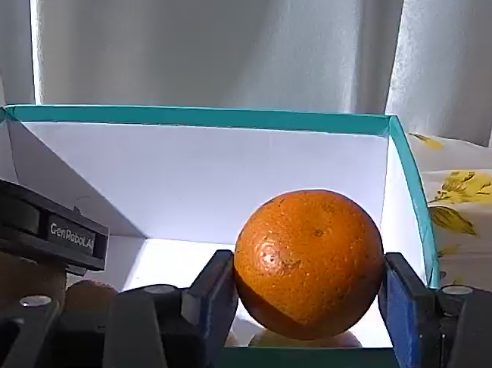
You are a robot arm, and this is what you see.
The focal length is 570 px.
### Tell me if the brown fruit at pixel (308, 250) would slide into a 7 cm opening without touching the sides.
yes

